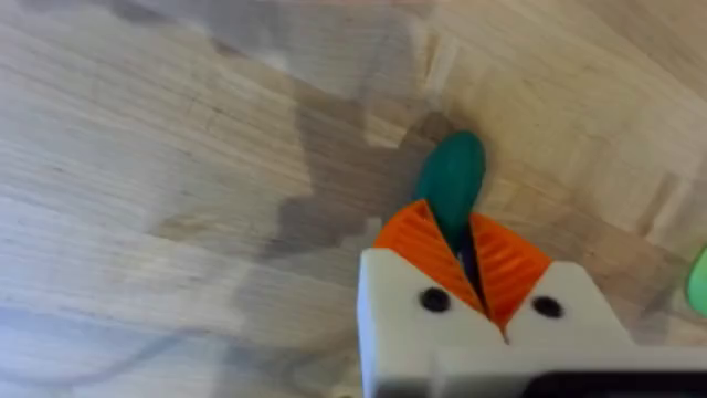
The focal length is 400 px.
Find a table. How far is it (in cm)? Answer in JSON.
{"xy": [166, 166], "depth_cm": 17.7}
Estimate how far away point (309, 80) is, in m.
0.180
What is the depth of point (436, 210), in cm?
19.2
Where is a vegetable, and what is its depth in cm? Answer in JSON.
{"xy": [452, 185], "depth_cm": 19.5}
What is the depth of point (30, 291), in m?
0.181
